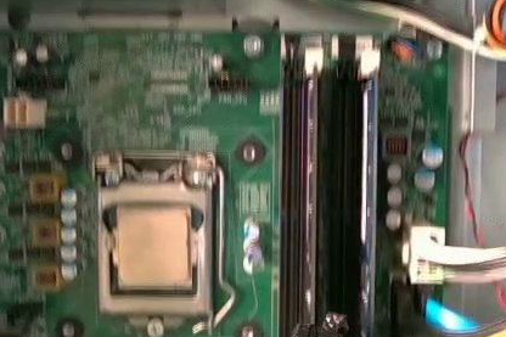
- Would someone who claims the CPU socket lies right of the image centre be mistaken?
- yes
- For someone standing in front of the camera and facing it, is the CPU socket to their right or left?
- right
